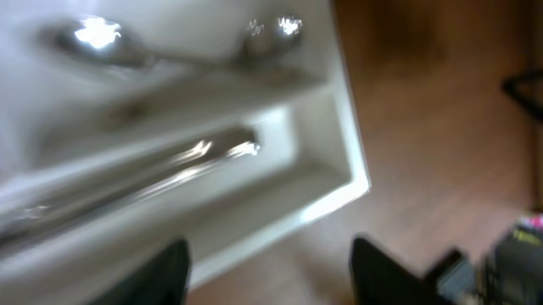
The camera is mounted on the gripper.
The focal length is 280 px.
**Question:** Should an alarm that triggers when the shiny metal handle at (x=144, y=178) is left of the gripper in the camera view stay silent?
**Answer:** no

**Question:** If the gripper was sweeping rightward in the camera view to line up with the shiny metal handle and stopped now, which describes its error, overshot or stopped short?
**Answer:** overshot

